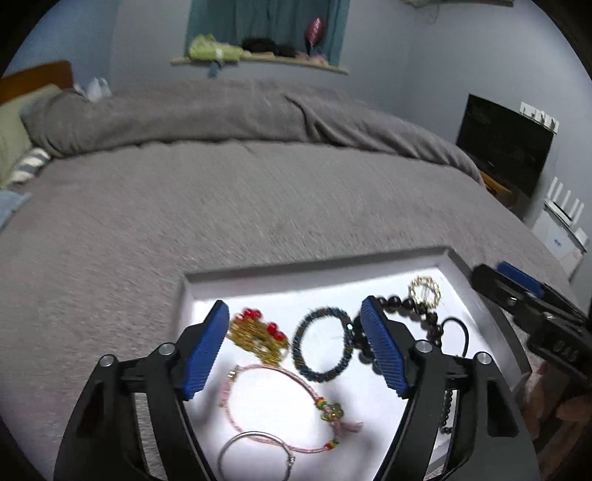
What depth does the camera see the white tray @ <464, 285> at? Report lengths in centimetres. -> 21.2 centimetres
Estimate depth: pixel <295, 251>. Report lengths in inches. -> 10.0 inches
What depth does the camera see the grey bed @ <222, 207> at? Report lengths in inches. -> 12.0 inches
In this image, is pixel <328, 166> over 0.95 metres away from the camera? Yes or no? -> No
